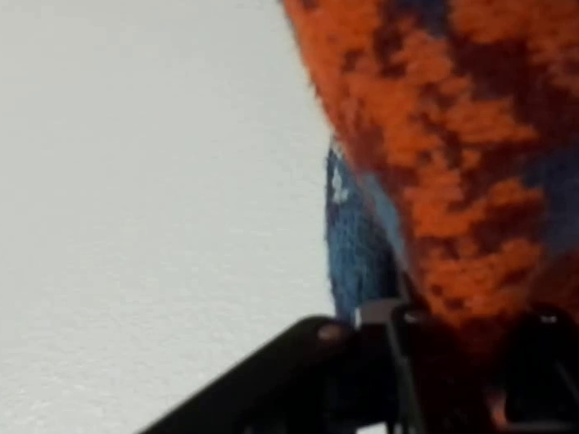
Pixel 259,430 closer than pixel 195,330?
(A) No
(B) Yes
B
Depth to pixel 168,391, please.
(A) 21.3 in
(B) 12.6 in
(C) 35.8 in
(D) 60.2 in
A
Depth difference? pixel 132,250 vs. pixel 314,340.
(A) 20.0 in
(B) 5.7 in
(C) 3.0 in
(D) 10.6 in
A
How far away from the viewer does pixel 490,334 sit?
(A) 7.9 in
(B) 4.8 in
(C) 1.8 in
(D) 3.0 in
B
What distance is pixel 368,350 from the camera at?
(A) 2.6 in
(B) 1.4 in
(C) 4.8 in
C
